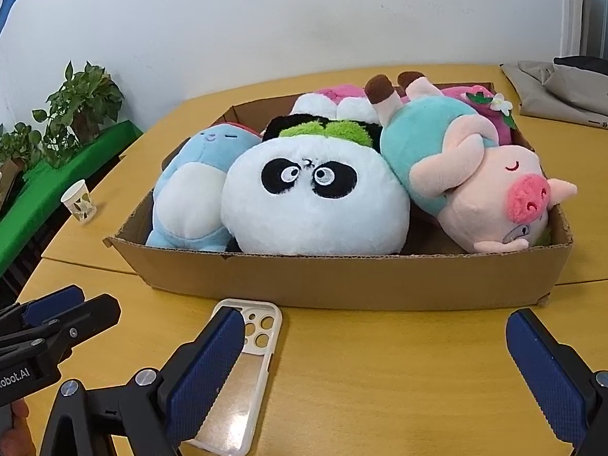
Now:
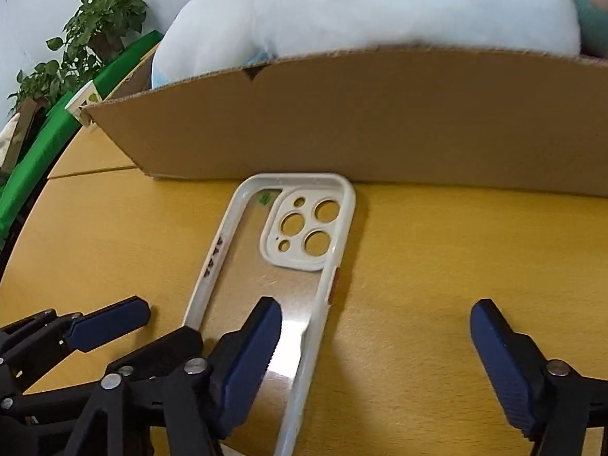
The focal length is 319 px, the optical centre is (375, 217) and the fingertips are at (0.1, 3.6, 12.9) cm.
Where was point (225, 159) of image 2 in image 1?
[204, 287]
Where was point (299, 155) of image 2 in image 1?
[250, 292]
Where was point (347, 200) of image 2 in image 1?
[277, 318]
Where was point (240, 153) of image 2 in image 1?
[215, 286]
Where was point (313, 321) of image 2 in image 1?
[259, 381]
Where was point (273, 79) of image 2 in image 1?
[236, 261]
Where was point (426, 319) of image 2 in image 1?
[325, 382]
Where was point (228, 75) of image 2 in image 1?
[211, 255]
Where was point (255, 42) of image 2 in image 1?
[223, 222]
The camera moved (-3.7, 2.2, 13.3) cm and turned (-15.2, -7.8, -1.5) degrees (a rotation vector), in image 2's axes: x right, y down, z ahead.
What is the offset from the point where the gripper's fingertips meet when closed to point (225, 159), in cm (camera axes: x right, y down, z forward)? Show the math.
Same point in image 1: (204, 287)
Lens distortion: too large to triangulate
Depth by eye ~ 16.9 cm
Right of the camera ~ -8.8 cm
Down from the camera ~ -3.4 cm
From the fingertips = (right, down, depth) - fingertips = (-8.8, -3.4, 16.9) - (0.1, 3.6, 12.9) = (-8.9, -7.0, 4.0) cm
Would closing now pinch that exact spot? no
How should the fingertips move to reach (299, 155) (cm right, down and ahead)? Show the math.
Same point in image 1: (250, 292)
Lens distortion: too large to triangulate
Depth by eye ~ 15.5 cm
Right of the camera ~ -3.9 cm
Down from the camera ~ -3.1 cm
From the fingertips = (right, down, depth) - fingertips = (-3.9, -3.1, 15.5) - (0.1, 3.6, 12.9) = (-4.0, -6.7, 2.6) cm
Would closing now pinch that exact spot? no
